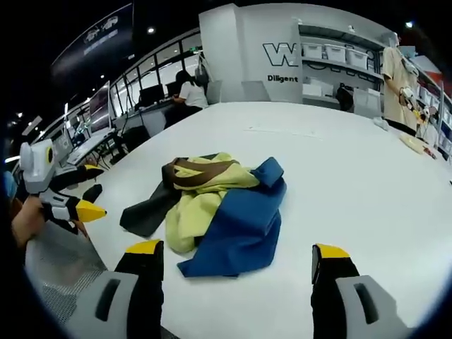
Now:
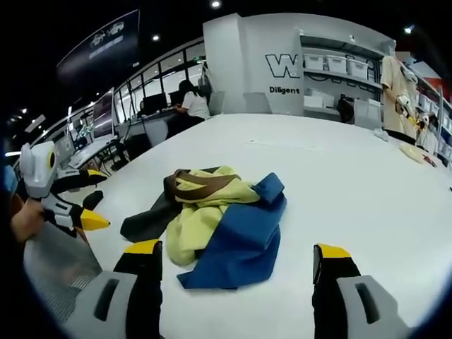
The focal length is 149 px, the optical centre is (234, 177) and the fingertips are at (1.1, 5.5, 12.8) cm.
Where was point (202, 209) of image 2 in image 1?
[201, 195]
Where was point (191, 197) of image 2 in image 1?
[190, 184]
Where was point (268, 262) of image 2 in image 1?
[269, 248]
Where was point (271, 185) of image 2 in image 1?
[270, 169]
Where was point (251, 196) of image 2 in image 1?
[250, 181]
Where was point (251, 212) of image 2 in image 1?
[250, 197]
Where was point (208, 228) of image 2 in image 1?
[208, 214]
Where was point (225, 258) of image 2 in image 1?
[225, 244]
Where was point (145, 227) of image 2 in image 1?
[144, 216]
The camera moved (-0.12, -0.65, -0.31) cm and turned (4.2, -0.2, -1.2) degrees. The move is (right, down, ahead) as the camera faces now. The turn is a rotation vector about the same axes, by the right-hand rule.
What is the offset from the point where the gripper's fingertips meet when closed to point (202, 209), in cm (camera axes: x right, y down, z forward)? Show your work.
In image 1: (201, 195)
Lens distortion: small
With the camera's turn undone = (201, 195) rotated by (-4.2, 0.2, 1.2) degrees = (201, 205)
Parallax in y = 205 - 209 = -4 px, too small to triangulate
Depth: about 23.3 cm
Right of the camera: about -5.2 cm
Down from the camera: about 5.2 cm
Offset = (right, down, depth) - fingertips = (-5.2, 5.2, 23.3) - (1.1, 5.5, 12.8) = (-6.3, -0.3, 10.5) cm
Is that point where the fingertips would close? no
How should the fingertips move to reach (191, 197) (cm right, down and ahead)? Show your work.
In image 1: (190, 184)
Lens distortion: small
With the camera's turn undone = (190, 184) rotated by (-4.2, 0.2, 1.2) degrees = (190, 194)
Parallax in y = 194 - 197 = -3 px, too small to triangulate
Depth: about 24.8 cm
Right of the camera: about -7.4 cm
Down from the camera: about 3.5 cm
Offset = (right, down, depth) - fingertips = (-7.4, 3.5, 24.8) - (1.1, 5.5, 12.8) = (-8.5, -2.0, 12.0) cm
Is that point where the fingertips would close? no
